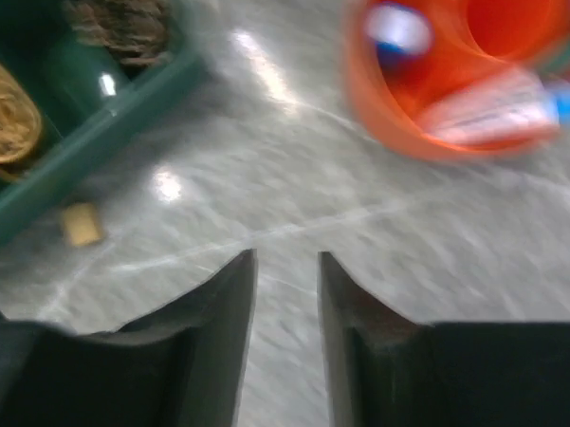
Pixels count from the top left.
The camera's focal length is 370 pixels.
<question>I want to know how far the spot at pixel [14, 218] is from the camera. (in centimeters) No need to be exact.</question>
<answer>About 28 cm.</answer>
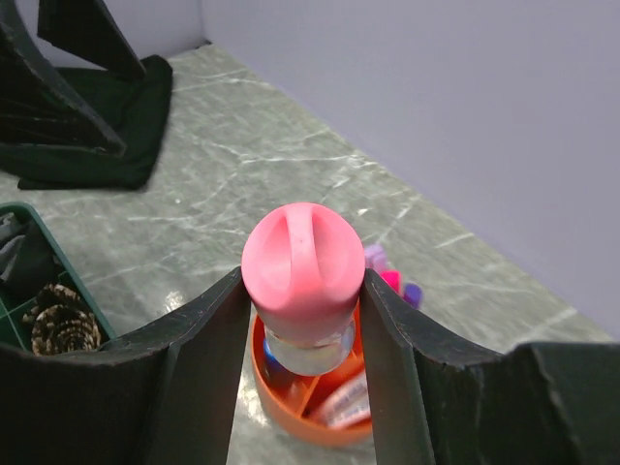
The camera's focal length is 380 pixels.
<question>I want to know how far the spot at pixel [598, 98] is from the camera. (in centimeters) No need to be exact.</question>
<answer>About 34 cm.</answer>
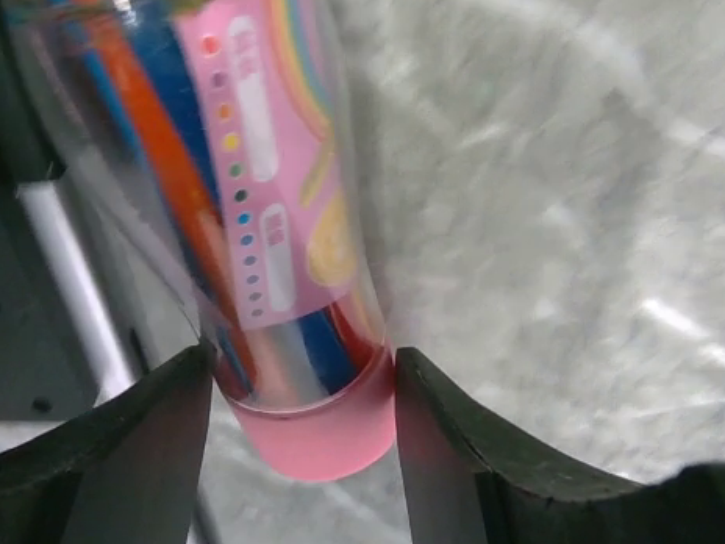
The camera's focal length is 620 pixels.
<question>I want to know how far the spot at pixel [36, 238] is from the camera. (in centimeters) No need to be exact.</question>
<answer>About 15 cm.</answer>
